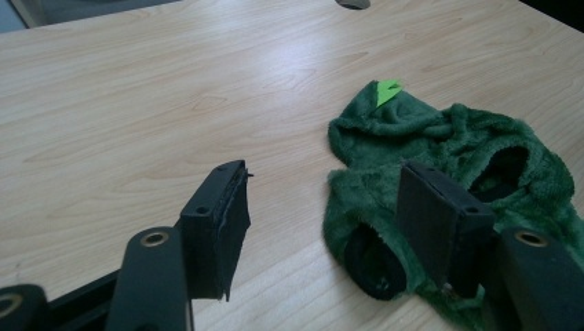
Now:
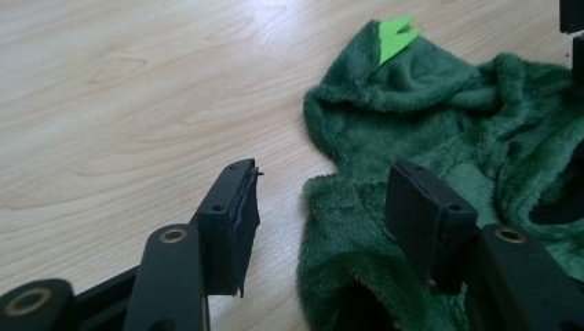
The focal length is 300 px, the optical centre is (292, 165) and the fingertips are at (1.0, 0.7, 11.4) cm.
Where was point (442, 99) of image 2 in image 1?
[416, 129]
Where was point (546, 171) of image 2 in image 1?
[474, 169]
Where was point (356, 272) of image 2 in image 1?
[360, 217]
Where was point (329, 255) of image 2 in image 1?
[343, 213]
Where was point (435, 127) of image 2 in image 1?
[413, 147]
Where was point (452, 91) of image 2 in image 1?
[423, 125]
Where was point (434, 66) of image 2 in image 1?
[413, 110]
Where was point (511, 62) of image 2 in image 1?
[459, 108]
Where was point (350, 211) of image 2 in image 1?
[356, 188]
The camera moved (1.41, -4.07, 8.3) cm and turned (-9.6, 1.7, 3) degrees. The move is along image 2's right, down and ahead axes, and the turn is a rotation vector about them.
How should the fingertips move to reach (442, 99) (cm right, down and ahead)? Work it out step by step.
In image 1: (416, 129)
Lens distortion: small
Corrected for the turn = (416, 129) rotated by (9.6, -1.7, -3) degrees = (407, 71)
Shift in x = 407 − 442 = -35 px
Pixels from centre = 407 − 292 = 115 px
Depth = (focal length × move right − pixels from centre × move ahead) / shift = (300 × 1.41 − 115 × 8.3) / (-35) = (423 − 954.5) / (-35) = -531.5 / (-35) = 15.2 cm
Right of the camera = (x − centre x) × depth / focal length = (442 − 292) × 15.2 / 300 = 7.6 cm
Down from the camera = (y − centre y) × depth / focal length = (99 − 165) × 15.2 / 300 = -3.3 cm
From the fingertips = (right, down, depth) − fingertips = (7.6, -3.3, 15.2) − (1.0, 0.7, 11.4) = (6.6, -4.0, 3.8) cm
Between the fingers? no
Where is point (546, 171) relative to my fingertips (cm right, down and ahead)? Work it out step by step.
In image 1: (474, 169)
Lens distortion: small
Corrected for the turn = (474, 169) rotated by (9.6, -1.7, -3) degrees = (463, 109)
Shift in x = 463 − 546 = -83 px
Pixels from centre = 463 − 292 = 171 px
Depth = (focal length × move right − pixels from centre × move ahead) / shift = (300 × 1.41 − 171 × 8.3) / (-83) = (423 − 1419.3) / (-83) = -996.3 / (-83) = 12.0 cm
Right of the camera = (x − centre x) × depth / focal length = (546 − 292) × 12.0 / 300 = 10.2 cm
Down from the camera = (y − centre y) × depth / focal length = (171 − 165) × 12.0 / 300 = 0.2 cm
From the fingertips = (right, down, depth) − fingertips = (10.2, 0.2, 12.0) − (1.0, 0.7, 11.4) = (9.2, -0.5, 0.6) cm
Between the fingers? no
